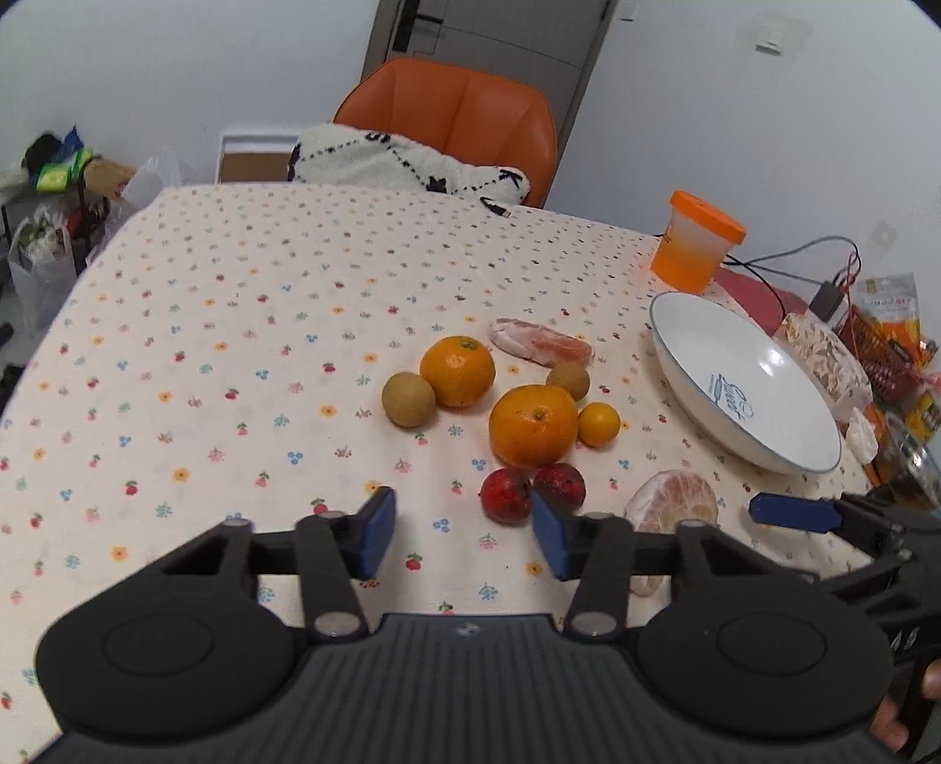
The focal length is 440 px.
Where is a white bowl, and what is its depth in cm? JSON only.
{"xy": [730, 375], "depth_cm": 34.5}
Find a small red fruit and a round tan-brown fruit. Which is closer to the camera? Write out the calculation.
Small red fruit: at (504, 492), depth ≈ 18.1 cm
Round tan-brown fruit: at (406, 394), depth ≈ 20.8 cm
Compare the depths: 18.1 < 20.8
Answer: small red fruit
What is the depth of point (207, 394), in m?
0.20
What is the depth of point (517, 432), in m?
0.20
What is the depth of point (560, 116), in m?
1.55
